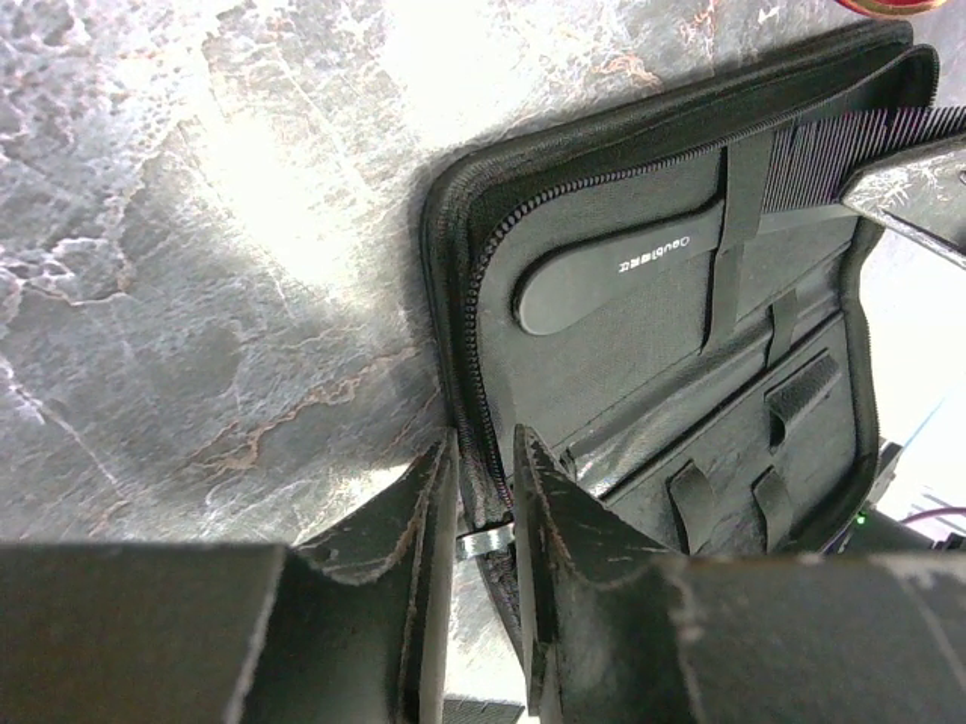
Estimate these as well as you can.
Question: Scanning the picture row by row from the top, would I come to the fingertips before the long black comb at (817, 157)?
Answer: No.

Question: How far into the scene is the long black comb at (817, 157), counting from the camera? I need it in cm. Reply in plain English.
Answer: Its depth is about 18.9 centimeters.

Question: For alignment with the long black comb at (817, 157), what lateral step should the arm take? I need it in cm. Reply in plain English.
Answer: Approximately 10.7 centimeters to the right.

